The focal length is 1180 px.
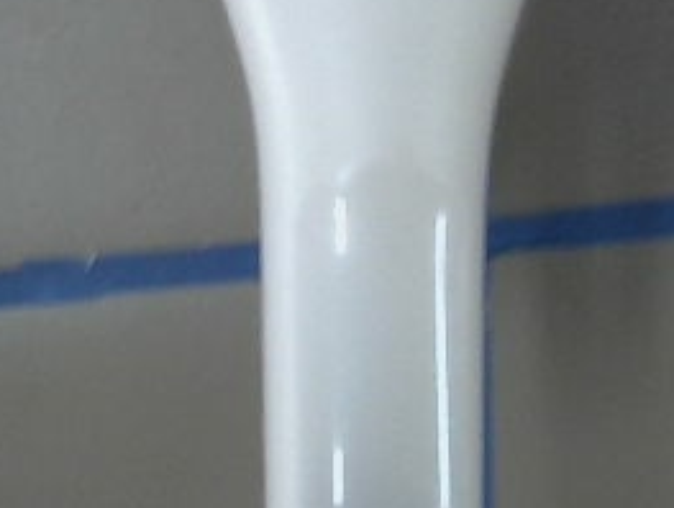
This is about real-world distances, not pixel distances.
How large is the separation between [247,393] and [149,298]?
35mm

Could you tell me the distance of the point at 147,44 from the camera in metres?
0.254

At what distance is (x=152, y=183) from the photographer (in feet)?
0.874

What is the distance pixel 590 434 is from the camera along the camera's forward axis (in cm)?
29.9

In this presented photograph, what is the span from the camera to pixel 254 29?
11.5 cm

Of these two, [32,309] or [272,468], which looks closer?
[272,468]

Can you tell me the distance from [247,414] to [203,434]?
0.041 feet

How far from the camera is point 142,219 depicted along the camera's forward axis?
10.62 inches

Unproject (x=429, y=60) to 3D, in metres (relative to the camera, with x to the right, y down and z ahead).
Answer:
(0.009, -0.018, 0.112)

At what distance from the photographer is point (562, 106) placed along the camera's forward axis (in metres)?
0.265

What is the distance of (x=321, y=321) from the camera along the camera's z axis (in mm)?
115

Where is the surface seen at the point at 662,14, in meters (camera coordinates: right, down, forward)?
(0.069, -0.051, 0.259)

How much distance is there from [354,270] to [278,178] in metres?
0.012

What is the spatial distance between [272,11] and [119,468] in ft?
0.670

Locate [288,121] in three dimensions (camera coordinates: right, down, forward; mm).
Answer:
(-5, -13, 114)

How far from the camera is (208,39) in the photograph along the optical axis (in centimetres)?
25.5

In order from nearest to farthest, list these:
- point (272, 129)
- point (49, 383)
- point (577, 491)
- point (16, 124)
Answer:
1. point (272, 129)
2. point (16, 124)
3. point (49, 383)
4. point (577, 491)

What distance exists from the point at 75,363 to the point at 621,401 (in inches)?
5.30

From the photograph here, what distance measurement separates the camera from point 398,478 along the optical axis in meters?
0.116

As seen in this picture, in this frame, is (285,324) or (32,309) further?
(32,309)

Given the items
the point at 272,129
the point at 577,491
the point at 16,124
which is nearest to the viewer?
the point at 272,129

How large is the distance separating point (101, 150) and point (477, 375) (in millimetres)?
159

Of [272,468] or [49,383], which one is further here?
[49,383]
